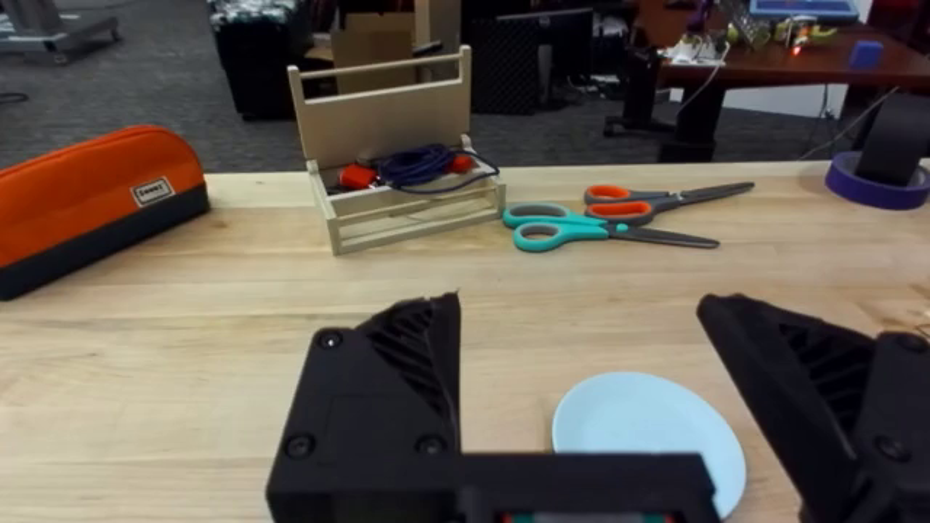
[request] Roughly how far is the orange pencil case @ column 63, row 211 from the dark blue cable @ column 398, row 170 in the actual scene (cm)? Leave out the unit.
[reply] 31.3
